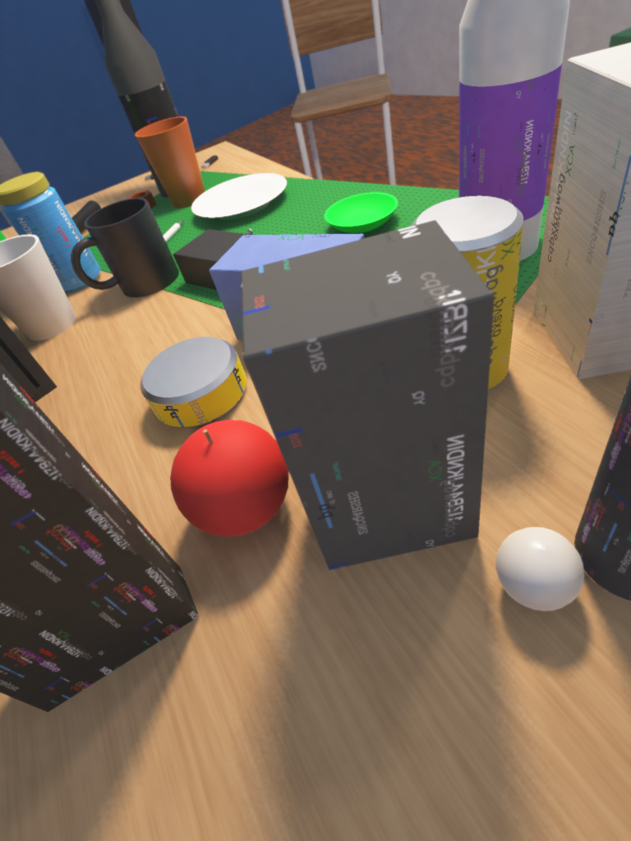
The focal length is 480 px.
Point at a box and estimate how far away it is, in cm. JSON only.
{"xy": [375, 388], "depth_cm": 18.5}
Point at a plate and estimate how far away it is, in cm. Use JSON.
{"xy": [239, 196], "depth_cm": 73.1}
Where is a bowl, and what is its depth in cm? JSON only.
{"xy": [361, 212], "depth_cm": 59.9}
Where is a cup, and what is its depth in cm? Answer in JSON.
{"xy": [32, 289], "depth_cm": 51.1}
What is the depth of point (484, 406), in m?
0.199
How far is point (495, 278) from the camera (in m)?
0.283
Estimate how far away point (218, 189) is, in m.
0.740
